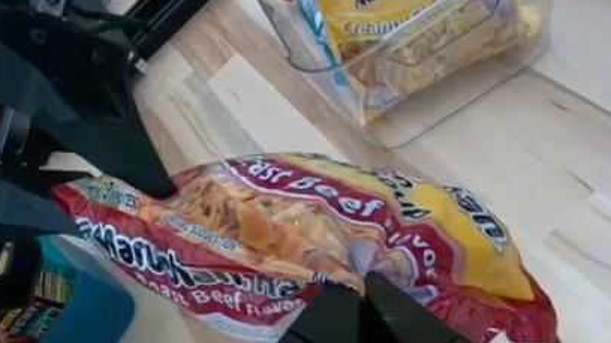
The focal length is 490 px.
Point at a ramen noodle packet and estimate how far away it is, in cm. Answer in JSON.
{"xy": [279, 223], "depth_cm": 11.4}
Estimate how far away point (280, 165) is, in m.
0.137
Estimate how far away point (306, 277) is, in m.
0.102
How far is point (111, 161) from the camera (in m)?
0.153
